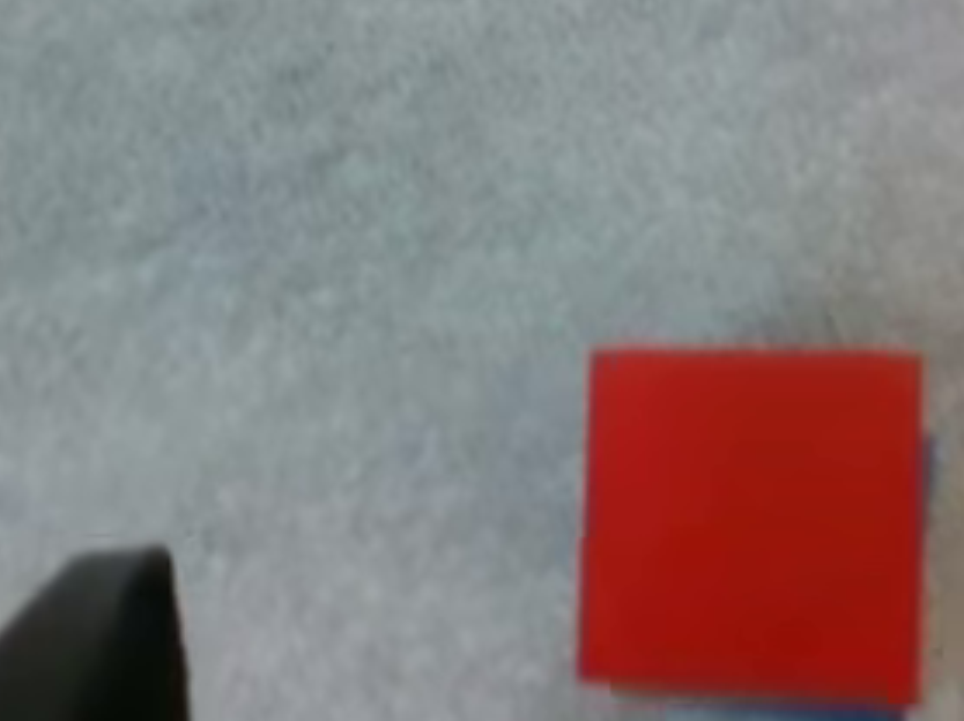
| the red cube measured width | 1.5 inches |
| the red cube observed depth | 9.5 inches |
